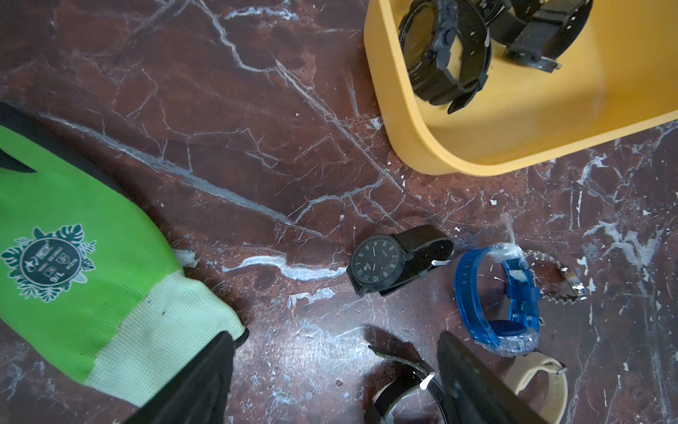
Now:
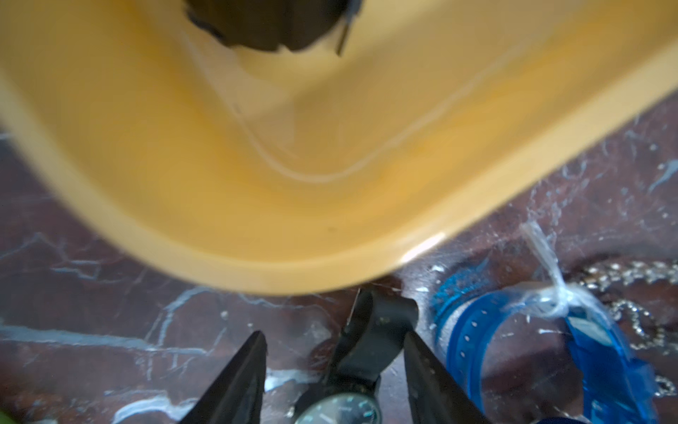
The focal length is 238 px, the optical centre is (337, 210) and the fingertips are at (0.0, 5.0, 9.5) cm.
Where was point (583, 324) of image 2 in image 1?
[515, 272]
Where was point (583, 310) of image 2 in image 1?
[518, 260]
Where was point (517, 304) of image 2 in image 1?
[494, 246]
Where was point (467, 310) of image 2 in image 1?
[468, 252]
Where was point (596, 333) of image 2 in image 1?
[520, 275]
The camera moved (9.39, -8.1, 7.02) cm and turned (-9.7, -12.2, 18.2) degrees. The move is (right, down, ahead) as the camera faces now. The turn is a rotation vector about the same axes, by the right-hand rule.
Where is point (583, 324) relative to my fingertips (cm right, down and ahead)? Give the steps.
In image 1: (515, 272)
Lens distortion: small
Without the rotation = (515, 272) rotated by (9.7, 12.2, -18.2) degrees = (614, 160)
Parallax in y = 160 - 324 = -164 px
Pixels from centre = 160 - 210 = -50 px
Depth = (focal length * move down - pixels from centre * move ahead) / parallax = (238 * (-8.1) - (-50) * 7.02) / (-164) = (-1927.8 - (-351)) / (-164) = -1576.8 / (-164) = 9.6 cm
Right of the camera ≈ 10.0 cm
Down from the camera ≈ 4.3 cm
From the fingertips = (right, down, depth) - fingertips = (10.0, 4.3, 9.6) - (0.0, 5.0, 9.5) = (10.0, -0.7, 0.1) cm
Between the fingers? no
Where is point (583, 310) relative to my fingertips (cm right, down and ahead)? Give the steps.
In image 1: (518, 260)
Lens distortion: small
Without the rotation = (518, 260) rotated by (9.7, 12.2, -18.2) degrees = (616, 145)
Parallax in y = 145 - 310 = -165 px
Pixels from centre = 145 - 210 = -65 px
Depth = (focal length * move down - pixels from centre * move ahead) / parallax = (238 * (-8.1) - (-65) * 7.02) / (-165) = (-1927.8 - (-456.3)) / (-165) = -1471.5 / (-165) = 8.9 cm
Right of the camera ≈ 9.3 cm
Down from the camera ≈ 3.5 cm
From the fingertips = (right, down, depth) - fingertips = (9.3, 3.5, 8.9) - (0.0, 5.0, 9.5) = (9.3, -1.5, -0.6) cm
Between the fingers? no
